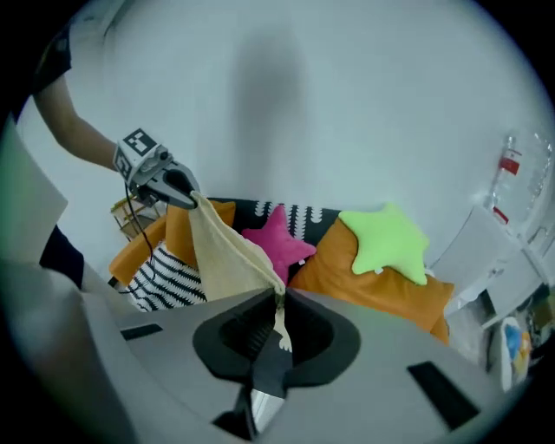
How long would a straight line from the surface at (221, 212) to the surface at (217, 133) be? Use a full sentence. The distance separating the surface at (221, 212) and the surface at (217, 133) is roughly 15.1 in.
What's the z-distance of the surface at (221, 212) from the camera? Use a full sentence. Looking through the camera, the surface at (221, 212) is about 23.6 in away.
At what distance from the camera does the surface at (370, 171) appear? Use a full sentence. From the viewpoint of this photo, the surface at (370, 171) is 17.9 in away.
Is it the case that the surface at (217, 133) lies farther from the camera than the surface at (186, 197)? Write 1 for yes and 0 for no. 1
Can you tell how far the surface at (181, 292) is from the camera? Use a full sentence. The surface at (181, 292) is at a depth of 22.1 in.
